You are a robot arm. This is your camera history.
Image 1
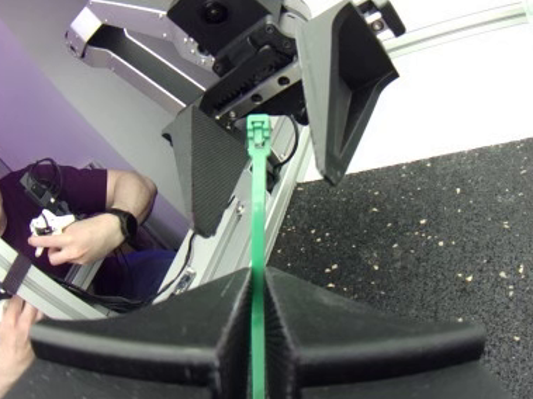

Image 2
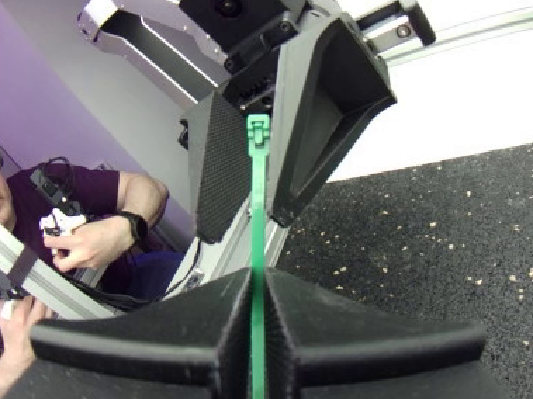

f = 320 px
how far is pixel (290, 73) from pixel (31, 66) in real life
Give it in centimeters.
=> 144.6 centimeters.
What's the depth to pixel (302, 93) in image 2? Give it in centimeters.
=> 11.0 centimeters.
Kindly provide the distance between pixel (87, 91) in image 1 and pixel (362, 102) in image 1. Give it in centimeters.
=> 135.0 centimeters.
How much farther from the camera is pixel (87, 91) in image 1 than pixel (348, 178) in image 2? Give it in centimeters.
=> 72.4 centimeters.
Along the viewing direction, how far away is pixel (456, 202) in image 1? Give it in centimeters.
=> 29.2 centimeters.
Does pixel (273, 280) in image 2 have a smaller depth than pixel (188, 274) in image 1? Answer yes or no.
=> Yes.
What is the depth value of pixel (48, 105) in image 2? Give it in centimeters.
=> 113.7 centimeters.
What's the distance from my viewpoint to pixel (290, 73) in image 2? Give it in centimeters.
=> 11.6 centimeters.
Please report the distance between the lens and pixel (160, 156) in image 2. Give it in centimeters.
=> 139.7 centimeters.
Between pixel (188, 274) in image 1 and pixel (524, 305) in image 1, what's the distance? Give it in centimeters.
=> 45.4 centimeters.
